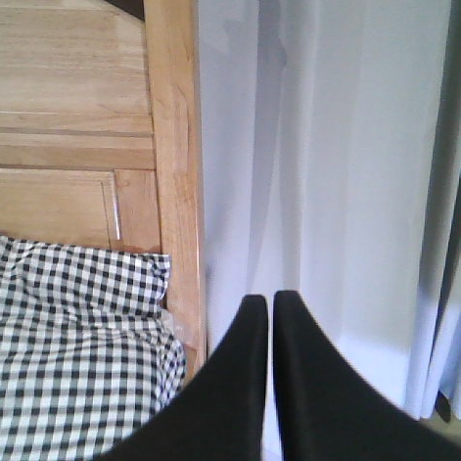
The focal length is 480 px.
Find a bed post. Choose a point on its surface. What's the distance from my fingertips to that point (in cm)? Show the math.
Where the fingertips would meet: pixel (269, 326), depth ≈ 12.0 cm
Bed post: pixel (170, 139), depth ≈ 71.5 cm
Ahead = object depth − fingertip depth = 71.5 − 12.0 = 59.5 cm
Right of the fingertips ≈ -14.5 cm
Down from the fingertips ≈ -12.7 cm
Distance = √(ahead² + right² + down²) = √(59.5² + (-14.5)² + (-12.7)²) = 62.5 cm
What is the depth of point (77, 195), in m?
0.766
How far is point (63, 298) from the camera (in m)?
0.738
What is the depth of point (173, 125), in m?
0.707
